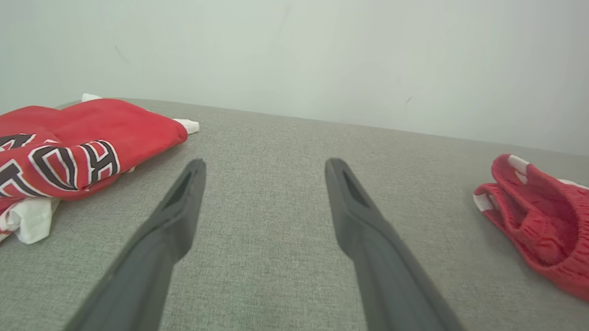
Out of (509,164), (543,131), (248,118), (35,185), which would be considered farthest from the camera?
(543,131)

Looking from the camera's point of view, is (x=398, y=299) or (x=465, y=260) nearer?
(x=398, y=299)

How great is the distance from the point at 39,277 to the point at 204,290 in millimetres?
107

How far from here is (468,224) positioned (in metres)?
0.276

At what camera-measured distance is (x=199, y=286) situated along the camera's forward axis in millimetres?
189

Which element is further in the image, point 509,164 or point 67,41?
point 67,41

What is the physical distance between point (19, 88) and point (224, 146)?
1.864ft

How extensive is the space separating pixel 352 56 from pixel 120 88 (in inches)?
18.06

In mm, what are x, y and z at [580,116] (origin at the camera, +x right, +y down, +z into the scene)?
(573, -98, 627)

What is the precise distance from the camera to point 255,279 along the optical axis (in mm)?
198

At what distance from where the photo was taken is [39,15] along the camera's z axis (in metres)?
0.471

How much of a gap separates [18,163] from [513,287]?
0.352 meters

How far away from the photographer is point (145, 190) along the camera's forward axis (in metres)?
0.247

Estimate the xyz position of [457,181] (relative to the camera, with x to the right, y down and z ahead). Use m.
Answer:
(0.171, 0.016, 0.334)

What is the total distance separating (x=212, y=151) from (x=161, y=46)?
0.334 metres

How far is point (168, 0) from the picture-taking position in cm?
47.3

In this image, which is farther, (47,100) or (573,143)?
(573,143)

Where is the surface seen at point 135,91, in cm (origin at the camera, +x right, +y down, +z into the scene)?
(-32.1, -14.7, 55.9)

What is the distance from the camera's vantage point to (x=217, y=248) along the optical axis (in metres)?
0.211

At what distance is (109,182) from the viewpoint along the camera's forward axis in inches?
9.11

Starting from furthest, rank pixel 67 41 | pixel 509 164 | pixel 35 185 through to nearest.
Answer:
pixel 67 41 → pixel 509 164 → pixel 35 185

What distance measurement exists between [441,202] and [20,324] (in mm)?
327

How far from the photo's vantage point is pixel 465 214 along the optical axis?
0.939 feet
